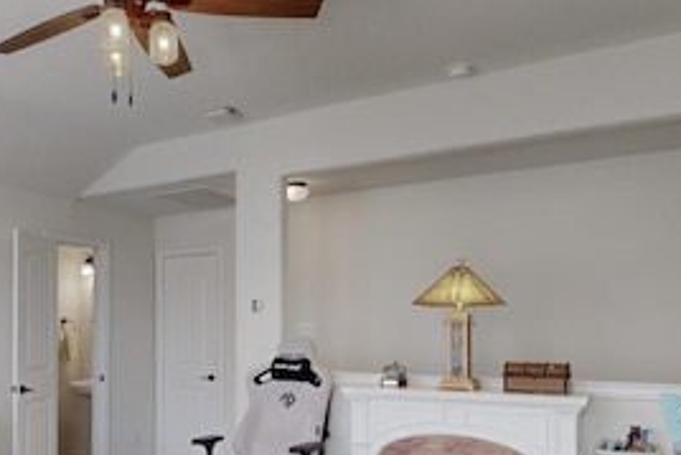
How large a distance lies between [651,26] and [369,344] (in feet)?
9.23

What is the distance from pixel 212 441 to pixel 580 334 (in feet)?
8.72

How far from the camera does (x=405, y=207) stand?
5521 millimetres

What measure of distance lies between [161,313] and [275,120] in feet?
8.15

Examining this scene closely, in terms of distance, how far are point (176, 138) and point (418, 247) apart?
2.00 metres

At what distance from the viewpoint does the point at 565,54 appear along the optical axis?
154 inches

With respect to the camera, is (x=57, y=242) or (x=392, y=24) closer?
(x=392, y=24)

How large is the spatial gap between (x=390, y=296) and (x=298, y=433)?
175 cm

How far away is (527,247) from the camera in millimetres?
5186

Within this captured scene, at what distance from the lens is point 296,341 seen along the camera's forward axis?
13.7 ft

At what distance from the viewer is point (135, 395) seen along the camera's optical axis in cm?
575

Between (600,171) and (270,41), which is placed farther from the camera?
(600,171)

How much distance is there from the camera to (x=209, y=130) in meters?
4.68

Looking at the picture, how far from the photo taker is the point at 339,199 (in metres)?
5.72

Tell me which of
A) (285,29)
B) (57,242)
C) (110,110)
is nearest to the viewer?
(285,29)

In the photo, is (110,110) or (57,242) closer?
(110,110)

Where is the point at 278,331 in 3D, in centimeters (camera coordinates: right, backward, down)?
(-41, -428, 66)

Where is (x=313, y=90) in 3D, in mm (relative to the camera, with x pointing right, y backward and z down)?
(-193, -4113, -759)

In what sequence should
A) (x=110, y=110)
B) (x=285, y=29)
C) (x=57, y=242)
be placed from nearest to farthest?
(x=285, y=29) < (x=110, y=110) < (x=57, y=242)

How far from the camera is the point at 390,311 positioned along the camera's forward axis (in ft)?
17.9

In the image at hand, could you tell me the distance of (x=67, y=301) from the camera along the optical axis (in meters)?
6.55

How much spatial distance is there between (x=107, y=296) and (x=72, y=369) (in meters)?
1.47

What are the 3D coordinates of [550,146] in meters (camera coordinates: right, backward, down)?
(1.16, -4.49, -0.43)
